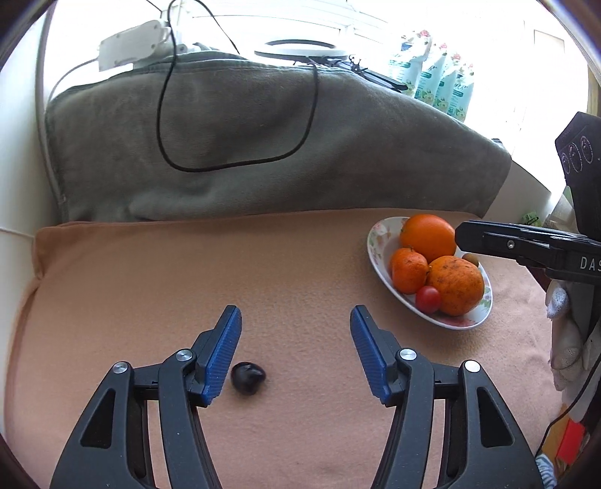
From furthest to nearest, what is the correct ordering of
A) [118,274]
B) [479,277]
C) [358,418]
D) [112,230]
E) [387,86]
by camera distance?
1. [387,86]
2. [112,230]
3. [118,274]
4. [479,277]
5. [358,418]

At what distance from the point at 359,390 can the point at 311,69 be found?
31.5 cm

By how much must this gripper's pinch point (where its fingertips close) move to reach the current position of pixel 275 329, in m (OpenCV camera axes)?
(-0.017, 0.032, 0.055)

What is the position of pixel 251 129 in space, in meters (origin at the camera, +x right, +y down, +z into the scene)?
(-0.046, -0.123, 0.211)

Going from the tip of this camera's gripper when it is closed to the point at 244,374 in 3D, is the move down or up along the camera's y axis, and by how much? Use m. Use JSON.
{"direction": "down", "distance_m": 0.050}

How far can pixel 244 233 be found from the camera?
265mm

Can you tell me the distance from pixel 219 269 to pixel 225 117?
0.15 m

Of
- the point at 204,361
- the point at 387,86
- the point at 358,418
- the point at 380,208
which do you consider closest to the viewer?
the point at 204,361

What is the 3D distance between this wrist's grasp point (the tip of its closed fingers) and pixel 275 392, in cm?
7.3

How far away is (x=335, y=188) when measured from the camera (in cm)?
27.4

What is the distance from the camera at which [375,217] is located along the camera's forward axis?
321 mm

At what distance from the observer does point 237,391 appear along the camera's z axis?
0.467 ft

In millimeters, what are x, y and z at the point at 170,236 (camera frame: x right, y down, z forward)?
(-148, -16, 244)

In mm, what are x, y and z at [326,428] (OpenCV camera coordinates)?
(22, 126, 127)

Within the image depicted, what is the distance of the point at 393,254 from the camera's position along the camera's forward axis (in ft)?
0.86

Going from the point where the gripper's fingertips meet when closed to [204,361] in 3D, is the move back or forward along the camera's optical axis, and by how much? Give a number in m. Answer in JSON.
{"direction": "back", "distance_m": 0.060}

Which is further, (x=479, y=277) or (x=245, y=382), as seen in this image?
(x=479, y=277)

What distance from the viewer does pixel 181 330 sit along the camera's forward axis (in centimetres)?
16.9

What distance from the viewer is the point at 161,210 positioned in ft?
0.79

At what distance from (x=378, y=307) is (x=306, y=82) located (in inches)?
9.62

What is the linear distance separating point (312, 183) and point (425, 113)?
192 mm

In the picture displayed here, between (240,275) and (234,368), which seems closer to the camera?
(234,368)

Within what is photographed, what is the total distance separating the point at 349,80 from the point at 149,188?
0.870 feet

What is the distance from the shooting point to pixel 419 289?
0.615 feet

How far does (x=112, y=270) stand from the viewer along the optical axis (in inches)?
7.60

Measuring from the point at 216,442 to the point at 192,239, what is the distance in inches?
8.18

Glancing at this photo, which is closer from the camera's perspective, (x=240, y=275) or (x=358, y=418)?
(x=358, y=418)
